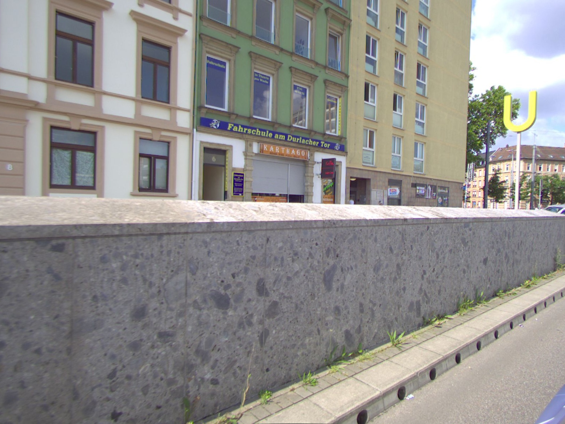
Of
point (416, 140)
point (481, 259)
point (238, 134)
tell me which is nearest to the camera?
point (481, 259)

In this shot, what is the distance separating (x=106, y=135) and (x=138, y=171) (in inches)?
61.5

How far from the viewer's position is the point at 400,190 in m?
23.4

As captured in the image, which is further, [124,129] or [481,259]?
[124,129]

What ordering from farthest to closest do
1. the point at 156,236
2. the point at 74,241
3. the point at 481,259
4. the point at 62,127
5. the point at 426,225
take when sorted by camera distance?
the point at 62,127 → the point at 481,259 → the point at 426,225 → the point at 156,236 → the point at 74,241

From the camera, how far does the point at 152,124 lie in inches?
506

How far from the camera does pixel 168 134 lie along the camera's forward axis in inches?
529

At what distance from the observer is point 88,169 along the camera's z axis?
12085mm

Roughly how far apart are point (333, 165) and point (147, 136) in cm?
871

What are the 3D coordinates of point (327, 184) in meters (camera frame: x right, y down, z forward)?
(2.54, -1.47, 19.37)

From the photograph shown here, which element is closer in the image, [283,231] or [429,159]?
[283,231]

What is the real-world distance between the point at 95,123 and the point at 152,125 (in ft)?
5.96

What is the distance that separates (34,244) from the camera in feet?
5.62

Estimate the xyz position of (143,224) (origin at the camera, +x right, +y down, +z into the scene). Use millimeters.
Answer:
(-791, 70, 2036)

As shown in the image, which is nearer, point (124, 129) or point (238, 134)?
point (124, 129)

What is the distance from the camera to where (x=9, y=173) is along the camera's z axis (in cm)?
1045

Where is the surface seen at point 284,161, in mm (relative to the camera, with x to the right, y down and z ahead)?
(109, -2394, 17302)

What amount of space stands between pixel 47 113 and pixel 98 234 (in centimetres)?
1153

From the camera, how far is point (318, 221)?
291 cm

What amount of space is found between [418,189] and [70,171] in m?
21.0

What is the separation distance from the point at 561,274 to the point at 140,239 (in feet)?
27.8

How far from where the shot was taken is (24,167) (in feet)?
34.9

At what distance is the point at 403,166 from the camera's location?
2330cm
